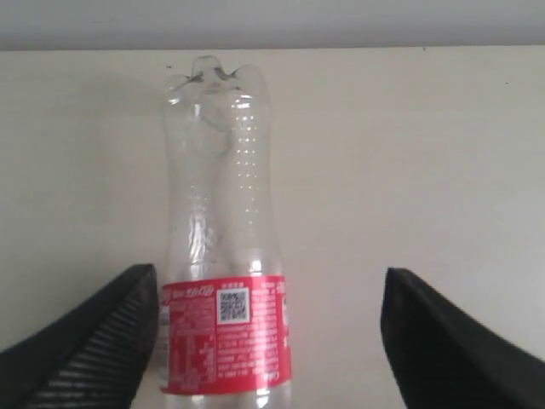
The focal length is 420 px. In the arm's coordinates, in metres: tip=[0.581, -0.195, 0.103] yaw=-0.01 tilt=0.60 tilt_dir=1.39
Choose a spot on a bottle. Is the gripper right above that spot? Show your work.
Bottle: pixel (226, 355)
Where the gripper would land: (255, 292)
Error right in the picture ≈ -0.013 m
Error up in the picture ≈ -0.025 m
Picture right, in the arm's axes = (cos(yaw), sin(yaw)) = (cos(-0.01), sin(-0.01)) = (1.000, -0.010)
Picture up, in the arm's axes = (-sin(yaw), cos(yaw)) = (0.010, 1.000)
Move = error right × picture right + error up × picture up = -0.013 × (1.000, -0.010) + (-0.025) × (0.010, 1.000) = (-0.013, -0.025) m
Goal = tip + move = (0.581, -0.195) + (-0.013, -0.025) = (0.568, -0.220) m
Length of the move = √((-0.013)² + (-0.025)²) = 0.028 m
Lined up (within 0.02 m)? 0.028 ≥ 0.02, so no
